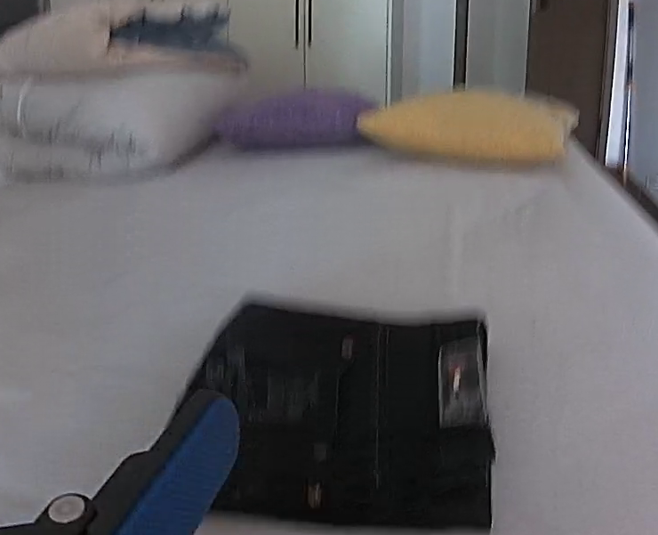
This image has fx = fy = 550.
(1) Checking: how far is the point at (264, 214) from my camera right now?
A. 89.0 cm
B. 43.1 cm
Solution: A.
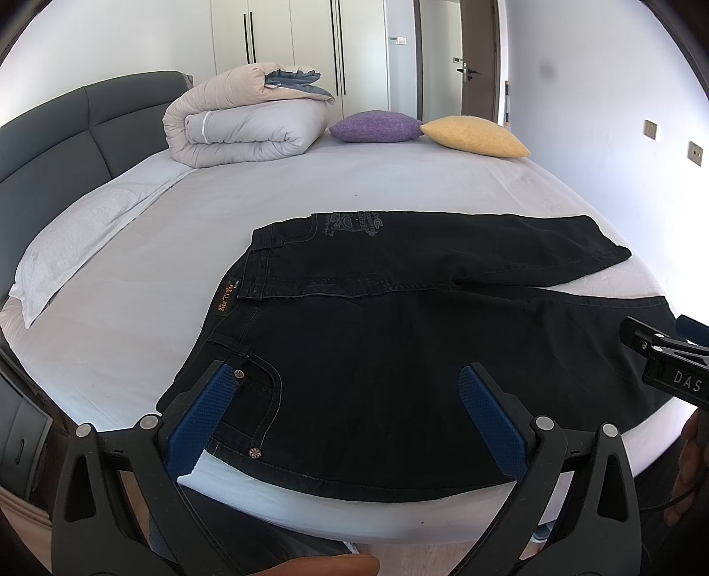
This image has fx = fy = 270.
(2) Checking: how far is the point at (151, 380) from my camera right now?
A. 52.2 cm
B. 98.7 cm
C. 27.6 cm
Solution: C.
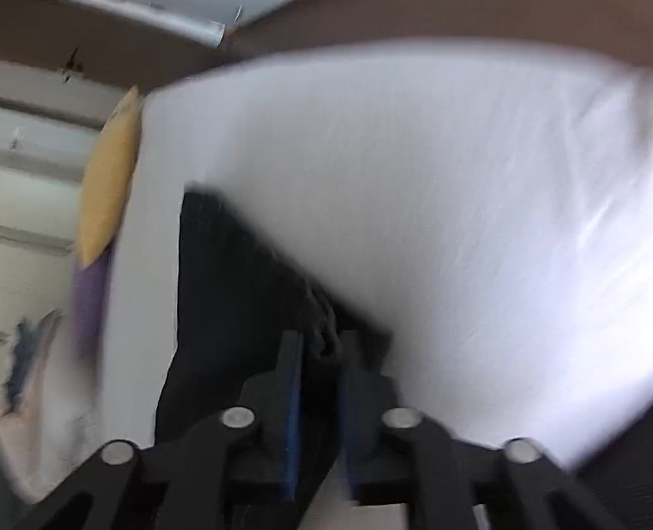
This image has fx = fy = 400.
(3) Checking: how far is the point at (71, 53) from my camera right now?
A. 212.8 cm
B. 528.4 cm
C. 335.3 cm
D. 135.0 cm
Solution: A.
